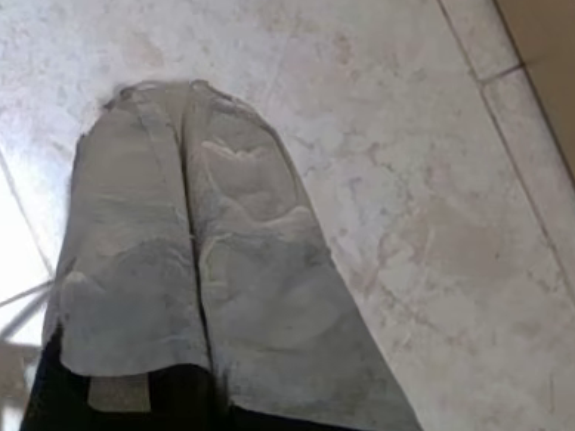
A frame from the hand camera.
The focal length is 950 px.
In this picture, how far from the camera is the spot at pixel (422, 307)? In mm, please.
Seen from the camera, the spot at pixel (422, 307) lies at a depth of 704 mm.
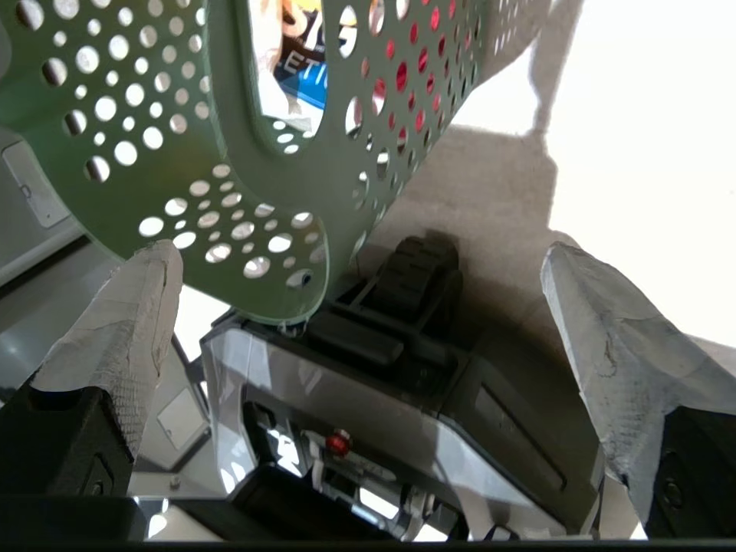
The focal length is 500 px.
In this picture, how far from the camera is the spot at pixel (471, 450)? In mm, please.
Seen from the camera, the spot at pixel (471, 450) lies at a depth of 406 mm.
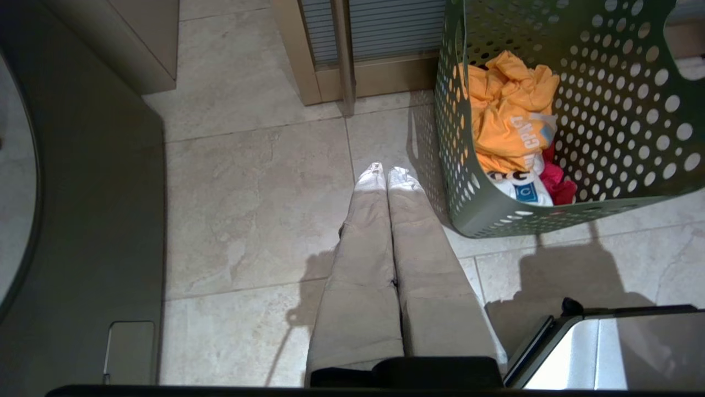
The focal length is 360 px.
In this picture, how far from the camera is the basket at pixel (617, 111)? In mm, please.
Seen from the camera, the basket at pixel (617, 111) lies at a depth of 525 mm.
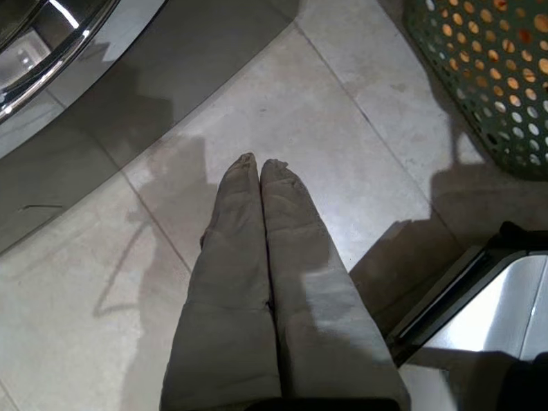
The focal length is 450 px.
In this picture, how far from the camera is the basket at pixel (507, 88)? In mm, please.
Seen from the camera, the basket at pixel (507, 88) lies at a depth of 533 mm.
